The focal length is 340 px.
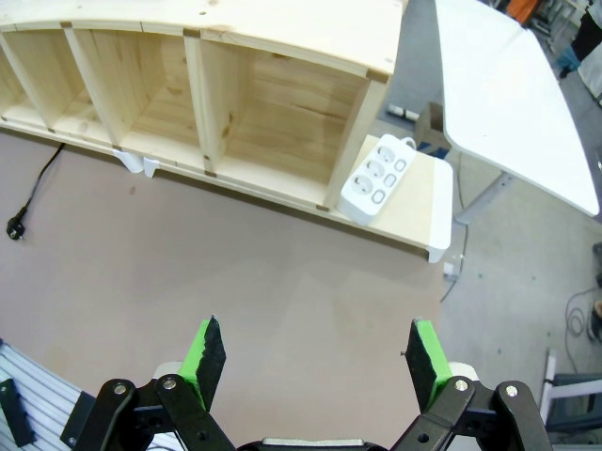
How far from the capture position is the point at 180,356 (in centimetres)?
47.4

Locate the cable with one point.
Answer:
[56,152]

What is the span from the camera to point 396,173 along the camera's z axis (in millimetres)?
559

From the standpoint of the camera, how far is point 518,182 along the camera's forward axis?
6.573ft

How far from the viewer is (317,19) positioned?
311mm

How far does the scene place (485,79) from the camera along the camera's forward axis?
0.914m

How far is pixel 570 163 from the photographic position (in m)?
0.825

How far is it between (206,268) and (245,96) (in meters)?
0.303

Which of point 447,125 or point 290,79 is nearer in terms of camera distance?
point 290,79

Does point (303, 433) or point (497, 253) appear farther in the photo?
point (497, 253)

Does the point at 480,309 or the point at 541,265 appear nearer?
the point at 480,309

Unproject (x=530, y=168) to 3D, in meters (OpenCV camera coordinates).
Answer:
(0.624, -0.179, 0.772)

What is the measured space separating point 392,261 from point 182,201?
38.8 cm

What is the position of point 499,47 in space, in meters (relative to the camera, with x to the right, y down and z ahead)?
(0.789, -0.748, 1.052)

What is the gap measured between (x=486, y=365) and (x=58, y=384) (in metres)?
1.750

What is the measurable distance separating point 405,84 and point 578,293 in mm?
1956

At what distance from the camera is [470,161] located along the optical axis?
2.014 m

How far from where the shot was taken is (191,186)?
1.942ft
